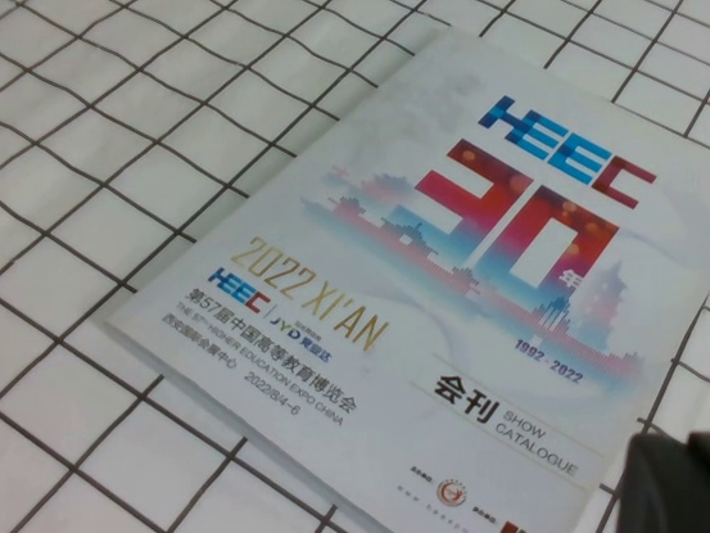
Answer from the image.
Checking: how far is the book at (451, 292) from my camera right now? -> About 37.4 centimeters.
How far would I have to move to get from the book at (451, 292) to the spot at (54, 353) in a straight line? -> About 18.4 centimeters.
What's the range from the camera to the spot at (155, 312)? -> About 35.8 centimeters.
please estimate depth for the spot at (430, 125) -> About 44.4 centimeters.
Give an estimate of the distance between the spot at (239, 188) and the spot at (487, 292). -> About 14.5 centimeters.
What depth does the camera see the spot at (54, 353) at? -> About 35.2 centimeters.
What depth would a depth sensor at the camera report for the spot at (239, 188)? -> About 42.1 centimeters.
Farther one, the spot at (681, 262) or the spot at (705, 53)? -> The spot at (705, 53).
